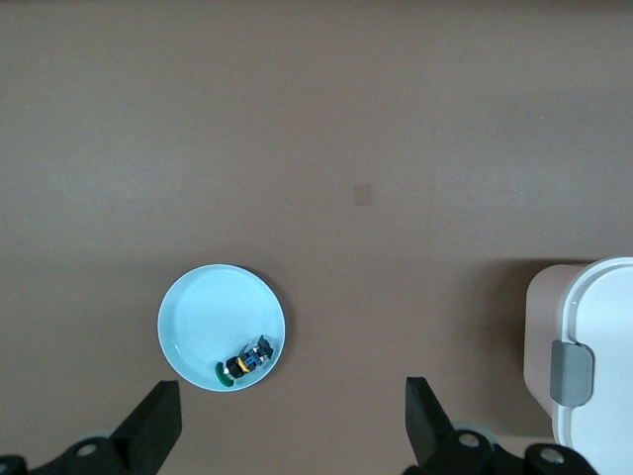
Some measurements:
**Which half of the frame is the better place to drop a tool that must not touch the light blue plate at pixel (219, 307), left or right?**
Right.

**Scanning sideways across the image, starting from which edge, left or right, would the light blue plate at pixel (219, 307) turn up sooner?**
Left.

